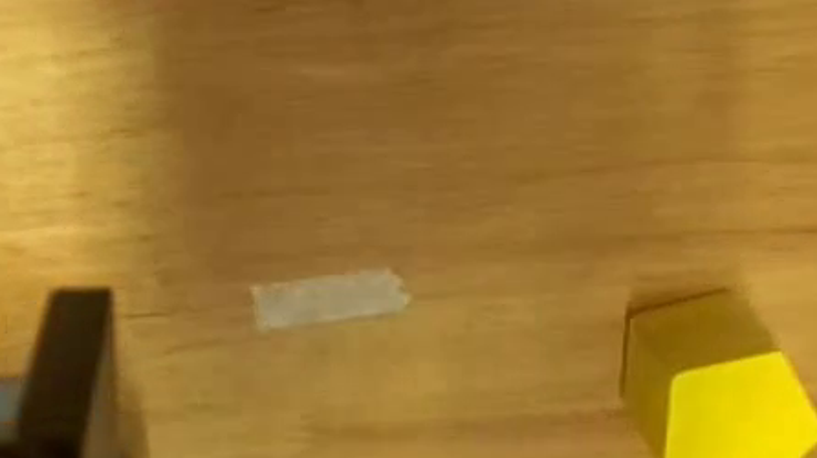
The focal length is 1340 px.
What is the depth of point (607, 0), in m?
0.333
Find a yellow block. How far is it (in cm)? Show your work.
Position in the image: (718, 402)
Endpoints: (645, 437), (777, 351)
Span in pixels = sqrt((777 - 645)^2 + (437 - 351)^2) = 158 px
Real span ≈ 3.9 cm
Distance = focal length * real span / span in pixels = 1340 * 3.9 / 158 = 33.1 cm
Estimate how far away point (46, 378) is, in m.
0.133
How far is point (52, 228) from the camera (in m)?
0.352
